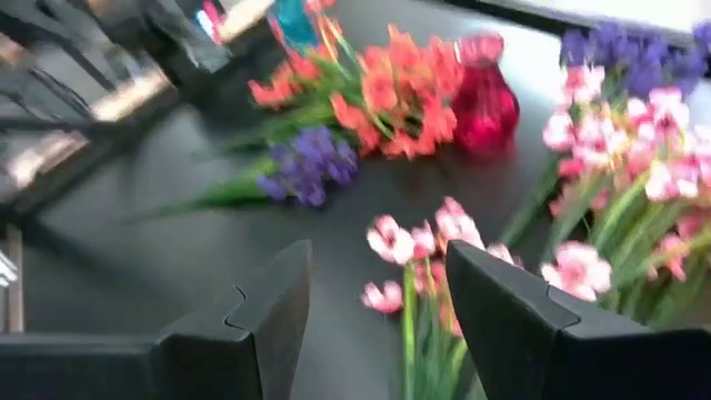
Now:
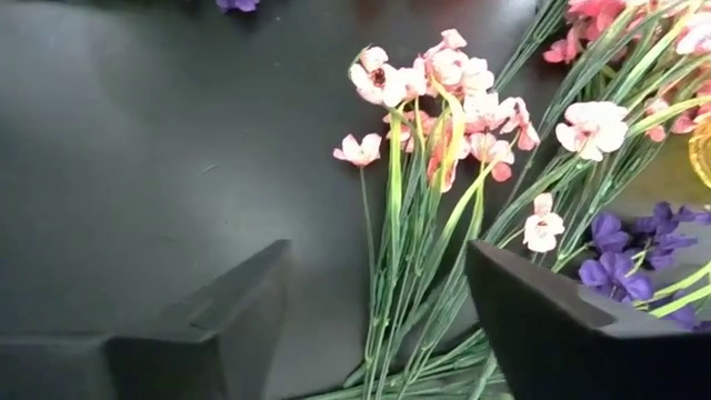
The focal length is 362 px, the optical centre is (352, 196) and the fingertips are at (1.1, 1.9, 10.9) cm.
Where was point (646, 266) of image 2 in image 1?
out of view
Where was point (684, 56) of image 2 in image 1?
[653, 199]
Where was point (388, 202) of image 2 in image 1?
[405, 343]
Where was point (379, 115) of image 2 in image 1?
[397, 271]
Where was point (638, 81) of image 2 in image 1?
[617, 225]
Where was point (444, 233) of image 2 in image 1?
[452, 381]
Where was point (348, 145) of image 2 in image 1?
[371, 293]
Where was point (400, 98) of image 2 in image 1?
[409, 255]
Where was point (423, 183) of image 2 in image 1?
[435, 327]
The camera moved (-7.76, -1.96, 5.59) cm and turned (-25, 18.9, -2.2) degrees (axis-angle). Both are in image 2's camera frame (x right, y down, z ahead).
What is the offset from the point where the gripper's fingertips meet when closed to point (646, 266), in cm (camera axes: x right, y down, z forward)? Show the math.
In image 1: out of view, so can't triangulate
Depth ≈ 23.3 cm
Right of the camera ≈ 19.2 cm
Down from the camera ≈ 4.6 cm
From the fingertips = (right, down, depth) - fingertips = (19.2, 4.6, 23.3) - (1.1, 1.9, 10.9) = (18.1, 2.7, 12.4) cm
Would closing now pinch that exact spot? no
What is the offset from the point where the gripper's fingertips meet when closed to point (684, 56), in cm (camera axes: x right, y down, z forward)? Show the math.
In image 1: (653, 199)
Lens distortion: small
With the camera's turn undone = (653, 199) rotated by (25, -18.9, 2.2) degrees = (507, 54)
Parallax in x = 507 - 684 = -177 px
Pixels from centre = 507 - 352 = 155 px
Depth = (focal length × move right - pixels from centre × move ahead) / parallax = (362 × (-7.76) - 155 × 5.59) / (-177) = (-2809.12 - 866.45) / (-177) = -3675.57 / (-177) = 20.8 cm
Right of the camera ≈ 19.4 cm
Down from the camera ≈ -8.2 cm
From the fingertips = (right, down, depth) - fingertips = (19.4, -8.2, 20.8) - (1.1, 1.9, 10.9) = (18.3, -10.1, 9.9) cm
Would closing now pinch that exact spot? no
